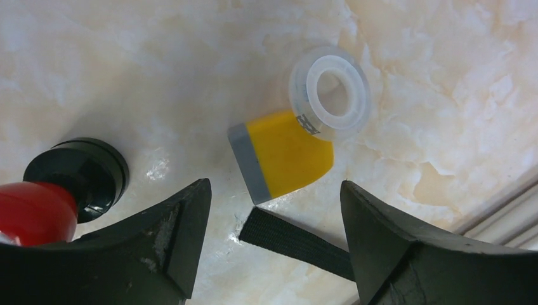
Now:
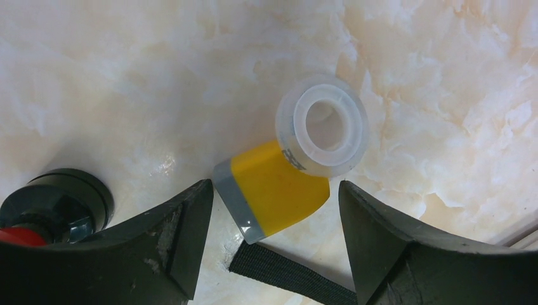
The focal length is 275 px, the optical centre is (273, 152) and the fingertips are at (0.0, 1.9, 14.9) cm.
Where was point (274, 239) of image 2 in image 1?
[282, 206]
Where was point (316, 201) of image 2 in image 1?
[322, 166]
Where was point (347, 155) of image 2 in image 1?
[354, 120]
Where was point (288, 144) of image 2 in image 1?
[302, 110]
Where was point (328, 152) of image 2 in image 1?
[338, 117]
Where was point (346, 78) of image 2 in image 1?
[347, 51]
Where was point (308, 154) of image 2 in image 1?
[320, 119]
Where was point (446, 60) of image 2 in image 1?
[436, 36]
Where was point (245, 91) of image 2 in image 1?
[255, 62]
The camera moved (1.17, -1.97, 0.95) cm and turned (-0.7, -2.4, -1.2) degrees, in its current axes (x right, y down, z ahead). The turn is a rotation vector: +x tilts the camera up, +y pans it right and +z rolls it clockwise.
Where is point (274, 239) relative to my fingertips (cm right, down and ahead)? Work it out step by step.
In image 1: (282, 206)
Lens distortion: small
With the camera's turn undone = (282, 206) rotated by (0.7, 2.4, 1.2) degrees = (292, 203)
Shift in y = 203 - 239 = -36 px
Pixels from centre = 203 - 152 = 51 px
Depth = (focal length · move down - pixels from centre · move ahead) / shift = (275 · (-1.97) - 51 · 0.95) / (-36) = (-541.75 - 48.45) / (-36) = -590.2 / (-36) = 16.4 cm
Right of the camera = (x - centre x) · depth / focal length = (274 - 273) · 16.4 / 275 = 0.1 cm
Down from the camera = (y - centre y) · depth / focal length = (239 - 152) · 16.4 / 275 = 5.2 cm
Offset = (right, down, depth) - fingertips = (0.1, 5.2, 16.4) - (0.0, 1.9, 14.9) = (0.1, 3.3, 1.5) cm
If I closed now, would that point be between the fingertips? no
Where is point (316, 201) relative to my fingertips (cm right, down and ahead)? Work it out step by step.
In image 1: (322, 166)
Lens distortion: small
With the camera's turn undone = (322, 166) rotated by (0.7, 2.4, 1.2) degrees = (334, 164)
Shift in y = 164 - 201 = -37 px
Pixels from centre = 164 - 152 = 12 px
Depth = (focal length · move down - pixels from centre · move ahead) / shift = (275 · (-1.97) - 12 · 0.95) / (-37) = (-541.75 - 11.4) / (-37) = -553.15 / (-37) = 14.9 cm
Right of the camera = (x - centre x) · depth / focal length = (316 - 273) · 14.9 / 275 = 2.3 cm
Down from the camera = (y - centre y) · depth / focal length = (201 - 152) · 14.9 / 275 = 2.7 cm
Offset = (right, down, depth) - fingertips = (2.3, 2.7, 14.9) - (0.0, 1.9, 14.9) = (2.3, 0.8, 0.0) cm
If I closed now, would that point be between the fingertips? maybe
